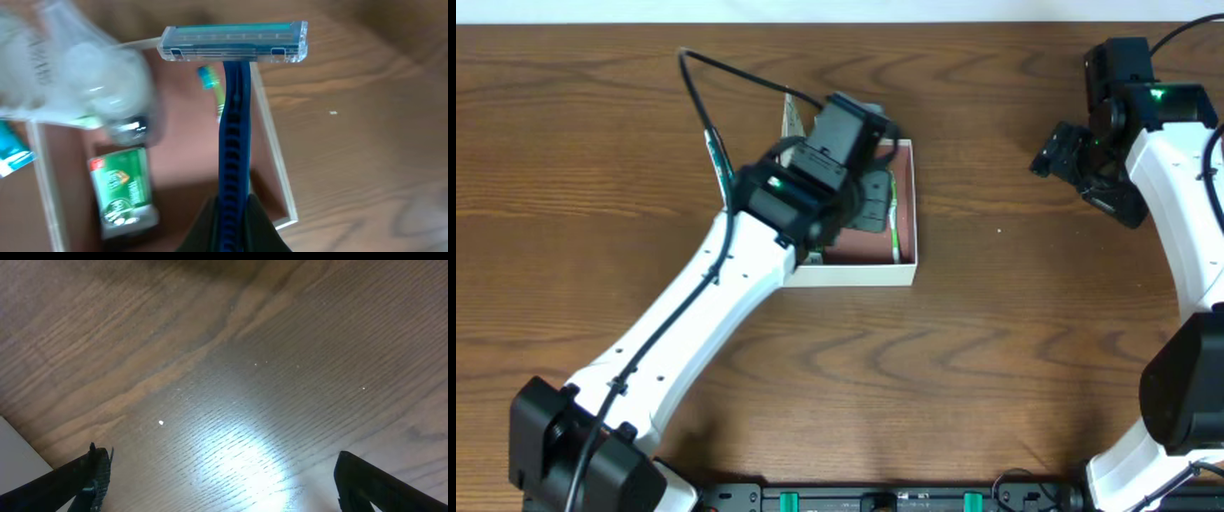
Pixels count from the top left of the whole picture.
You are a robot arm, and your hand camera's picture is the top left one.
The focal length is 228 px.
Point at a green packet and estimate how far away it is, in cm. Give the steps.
Position in the image: (123, 189)
Edges: (115, 152), (131, 235)
Span in the image = √((131 - 115)² + (235 - 152)²) = 85 px
True span ≈ 9.0 cm
Depth = focal length · true span / span in the image = 228 · 9.0 / 85 = 24.1 cm
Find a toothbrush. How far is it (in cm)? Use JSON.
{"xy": [209, 78], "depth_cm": 28.7}
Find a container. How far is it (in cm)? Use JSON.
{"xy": [274, 164], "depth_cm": 21.4}
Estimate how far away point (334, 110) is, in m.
0.32
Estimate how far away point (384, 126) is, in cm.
33.5
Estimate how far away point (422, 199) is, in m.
0.33
